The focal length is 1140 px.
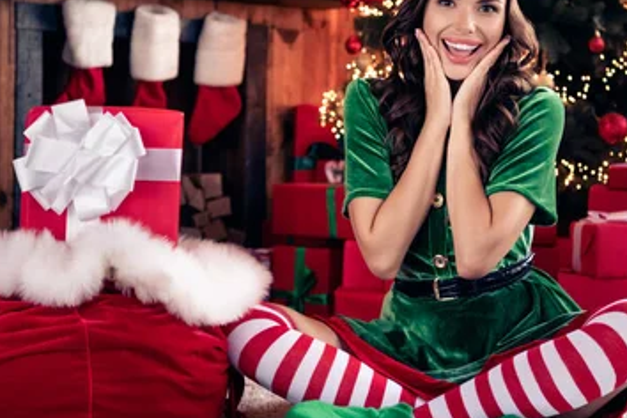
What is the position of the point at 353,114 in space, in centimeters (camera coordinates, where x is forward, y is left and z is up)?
(227, -8, 19)

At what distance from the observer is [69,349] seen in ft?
6.22

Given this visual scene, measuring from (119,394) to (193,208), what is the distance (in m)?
2.62

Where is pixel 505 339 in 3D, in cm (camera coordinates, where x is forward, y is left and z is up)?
(218, -37, -25)

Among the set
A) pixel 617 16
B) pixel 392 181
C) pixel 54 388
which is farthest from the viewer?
pixel 617 16

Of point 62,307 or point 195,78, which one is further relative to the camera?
point 195,78

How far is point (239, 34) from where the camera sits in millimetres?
4456

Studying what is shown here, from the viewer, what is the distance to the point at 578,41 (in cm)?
406

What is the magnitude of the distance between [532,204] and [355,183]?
34 centimetres

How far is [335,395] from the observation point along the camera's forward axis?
2.13 m

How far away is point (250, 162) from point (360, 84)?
7.67 feet

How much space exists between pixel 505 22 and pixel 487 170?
1.01 feet

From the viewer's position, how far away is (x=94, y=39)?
161 inches

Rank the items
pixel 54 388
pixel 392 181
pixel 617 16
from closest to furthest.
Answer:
pixel 54 388, pixel 392 181, pixel 617 16

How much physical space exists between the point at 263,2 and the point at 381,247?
263 cm

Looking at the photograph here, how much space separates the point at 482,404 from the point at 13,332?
2.72 ft

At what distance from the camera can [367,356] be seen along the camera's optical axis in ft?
7.29

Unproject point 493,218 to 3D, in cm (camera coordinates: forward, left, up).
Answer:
(211, -33, -2)

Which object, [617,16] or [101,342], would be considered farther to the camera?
[617,16]

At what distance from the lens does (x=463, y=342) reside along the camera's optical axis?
7.28 ft

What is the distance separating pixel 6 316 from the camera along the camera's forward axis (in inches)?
75.9

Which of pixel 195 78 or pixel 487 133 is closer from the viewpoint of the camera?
pixel 487 133

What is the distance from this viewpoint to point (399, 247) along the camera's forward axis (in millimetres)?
2165
